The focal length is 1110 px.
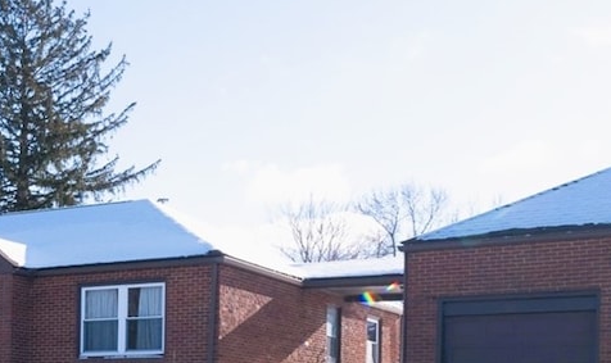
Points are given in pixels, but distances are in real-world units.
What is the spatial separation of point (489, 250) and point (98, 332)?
8333 millimetres

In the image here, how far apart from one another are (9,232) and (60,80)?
22100 millimetres

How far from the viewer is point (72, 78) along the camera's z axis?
155 ft

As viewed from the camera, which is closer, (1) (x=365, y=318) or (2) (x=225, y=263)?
(2) (x=225, y=263)

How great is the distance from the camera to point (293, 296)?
24.2 meters

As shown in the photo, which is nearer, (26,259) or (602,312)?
(602,312)

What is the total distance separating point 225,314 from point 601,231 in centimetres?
736

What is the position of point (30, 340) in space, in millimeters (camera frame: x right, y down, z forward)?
(-5752, 3320, 22756)

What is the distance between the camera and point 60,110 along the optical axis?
46.7 meters

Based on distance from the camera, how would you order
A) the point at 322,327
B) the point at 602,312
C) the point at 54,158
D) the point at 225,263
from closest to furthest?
the point at 602,312
the point at 225,263
the point at 322,327
the point at 54,158

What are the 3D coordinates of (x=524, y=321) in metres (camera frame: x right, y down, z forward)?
(3.61, 2.31, 18.32)

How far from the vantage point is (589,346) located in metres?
17.7

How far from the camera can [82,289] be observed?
2237 centimetres

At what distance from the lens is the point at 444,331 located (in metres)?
18.9

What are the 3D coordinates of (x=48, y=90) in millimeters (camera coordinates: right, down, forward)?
(-10803, -3822, 46276)

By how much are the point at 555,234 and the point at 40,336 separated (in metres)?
10.9

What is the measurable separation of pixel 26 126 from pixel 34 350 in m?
24.8

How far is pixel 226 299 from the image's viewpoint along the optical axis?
21298 mm

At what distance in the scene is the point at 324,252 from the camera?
63.7 metres

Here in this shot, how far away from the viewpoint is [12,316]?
879 inches

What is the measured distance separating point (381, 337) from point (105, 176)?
21464 millimetres

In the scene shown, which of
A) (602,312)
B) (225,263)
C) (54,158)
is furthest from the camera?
(54,158)

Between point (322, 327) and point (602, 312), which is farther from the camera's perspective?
point (322, 327)
